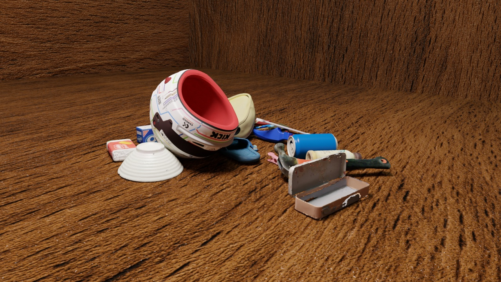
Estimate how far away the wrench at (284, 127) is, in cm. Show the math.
Edge pixels: (255, 121), (309, 133)
Actual span across the view ≈ 20.5 cm
Apparent span = √((309 − 255)² + (133 − 121)²) = 55 px
Focal length ≈ 360 px
Depth = focal length × actual span ÷ apparent span = 360 × 20.5 ÷ 55 = 134.2 cm
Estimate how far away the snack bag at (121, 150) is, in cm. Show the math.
Edge pixels: (106, 147), (136, 147)
Actual span across the view ≈ 9.1 cm
Apparent span = 136 − 106 = 30 px
Depth = focal length × actual span ÷ apparent span = 360 × 9.1 ÷ 30 = 109.2 cm
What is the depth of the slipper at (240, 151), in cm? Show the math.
Edge pixels: (226, 146), (258, 160)
Actual span across the view ≈ 11.2 cm
Apparent span = √((258 − 226)² + (160 − 146)²) = 35 px
Depth = focal length × actual span ÷ apparent span = 360 × 11.2 ÷ 35 = 115.2 cm
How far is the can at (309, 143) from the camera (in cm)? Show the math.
Edge pixels: (287, 146), (337, 145)
Actual span across the view ≈ 16.1 cm
Apparent span = √((337 − 287)² + (146 − 145)²) = 50 px
Depth = focal length × actual span ÷ apparent span = 360 × 16.1 ÷ 50 = 115.9 cm
